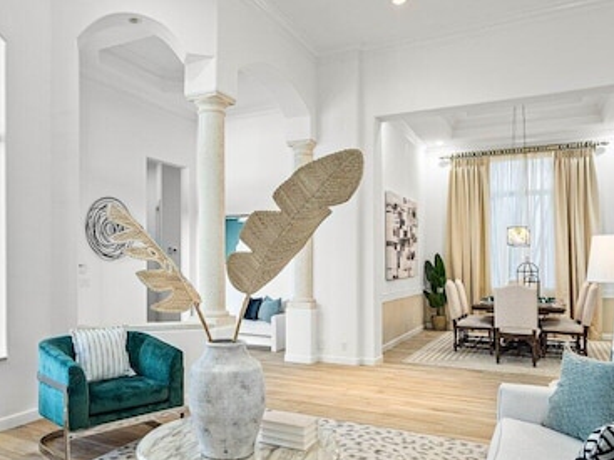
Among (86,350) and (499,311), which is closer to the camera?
(86,350)

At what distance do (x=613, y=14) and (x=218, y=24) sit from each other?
367 cm

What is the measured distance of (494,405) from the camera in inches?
177

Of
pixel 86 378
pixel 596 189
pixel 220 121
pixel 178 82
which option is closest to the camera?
pixel 86 378

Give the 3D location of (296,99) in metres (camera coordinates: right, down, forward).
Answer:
(-0.13, -1.46, 6.11)

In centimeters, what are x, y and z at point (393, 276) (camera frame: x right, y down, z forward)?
(126, 70, 789)

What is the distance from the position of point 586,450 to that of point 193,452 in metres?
1.36

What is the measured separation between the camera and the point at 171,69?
6.70 meters

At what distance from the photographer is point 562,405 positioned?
2.48 meters

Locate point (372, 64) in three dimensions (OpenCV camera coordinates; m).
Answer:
(0.73, -1.89, 6.31)

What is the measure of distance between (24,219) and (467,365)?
4955mm

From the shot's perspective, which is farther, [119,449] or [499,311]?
[499,311]

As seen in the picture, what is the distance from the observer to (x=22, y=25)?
3.82 m

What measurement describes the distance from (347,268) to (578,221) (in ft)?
15.3

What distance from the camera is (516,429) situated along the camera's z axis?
7.99ft

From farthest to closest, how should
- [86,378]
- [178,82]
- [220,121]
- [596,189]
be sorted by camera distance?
[596,189] → [178,82] → [220,121] → [86,378]

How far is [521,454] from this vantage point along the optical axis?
2127 millimetres

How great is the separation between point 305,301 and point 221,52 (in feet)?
9.81

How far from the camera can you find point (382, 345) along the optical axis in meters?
7.00

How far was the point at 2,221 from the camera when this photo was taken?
359cm

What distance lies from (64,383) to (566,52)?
5.34 m

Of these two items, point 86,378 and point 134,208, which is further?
point 134,208

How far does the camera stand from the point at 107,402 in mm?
3025
